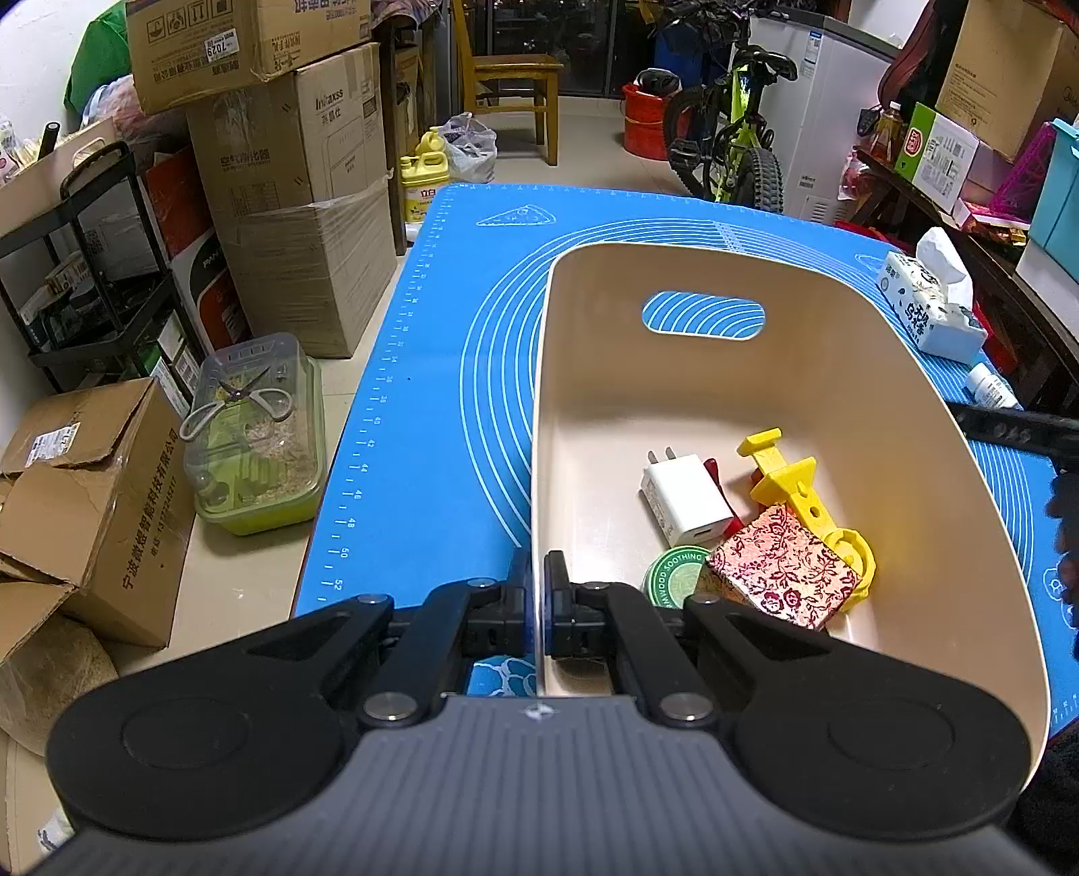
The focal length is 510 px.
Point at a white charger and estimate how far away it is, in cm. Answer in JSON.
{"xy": [685, 499], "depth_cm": 26.7}
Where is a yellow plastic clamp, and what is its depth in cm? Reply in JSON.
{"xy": [793, 489], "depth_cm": 26.3}
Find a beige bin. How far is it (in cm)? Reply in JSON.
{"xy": [742, 378], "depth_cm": 32.2}
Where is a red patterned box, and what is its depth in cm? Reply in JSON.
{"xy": [783, 567], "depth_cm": 20.5}
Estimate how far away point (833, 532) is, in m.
0.242
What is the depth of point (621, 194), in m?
0.588
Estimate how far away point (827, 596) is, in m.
0.193
